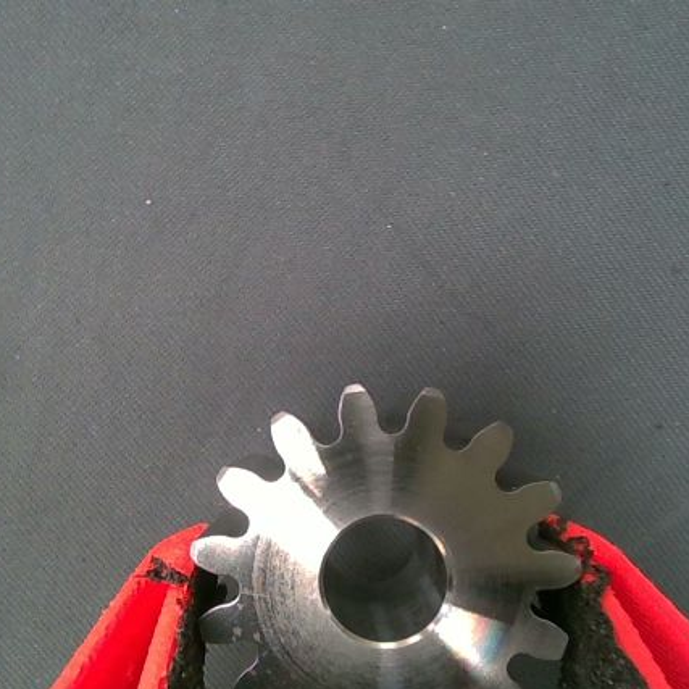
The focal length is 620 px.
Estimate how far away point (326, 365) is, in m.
0.126
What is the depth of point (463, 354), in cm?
12.6
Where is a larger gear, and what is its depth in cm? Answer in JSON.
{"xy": [389, 644], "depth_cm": 7.5}
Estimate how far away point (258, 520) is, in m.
0.076
